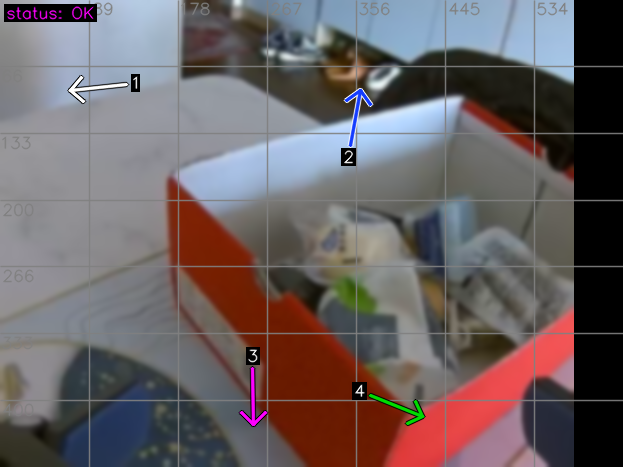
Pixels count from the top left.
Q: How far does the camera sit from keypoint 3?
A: 34.6 cm.
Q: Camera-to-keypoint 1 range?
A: 130.3 cm.
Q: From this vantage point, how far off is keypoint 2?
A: 259.3 cm.
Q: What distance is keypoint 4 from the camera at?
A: 23.7 cm.
